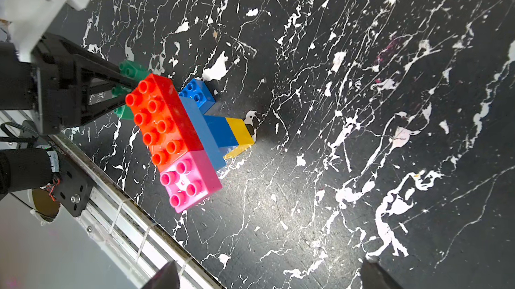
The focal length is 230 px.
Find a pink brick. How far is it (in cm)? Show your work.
Location: (191, 181)
Endpoints: (167, 191), (212, 166)
Apparent size = sqrt((212 - 167)^2 + (191 - 166)^2) = 51 px
Real size ≈ 3.7 cm
Depth = focal length * real size / apparent size = 230 * 3.7 / 51 = 16.7 cm
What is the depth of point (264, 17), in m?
0.26
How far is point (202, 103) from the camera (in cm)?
27.2
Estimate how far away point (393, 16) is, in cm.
21.8
